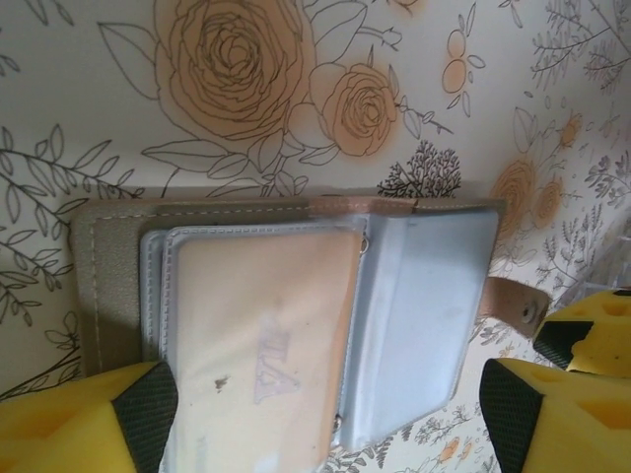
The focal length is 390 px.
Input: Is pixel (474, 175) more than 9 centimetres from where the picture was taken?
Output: yes
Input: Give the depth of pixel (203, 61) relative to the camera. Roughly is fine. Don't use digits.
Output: nine centimetres
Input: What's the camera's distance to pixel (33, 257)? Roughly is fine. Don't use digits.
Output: eight centimetres
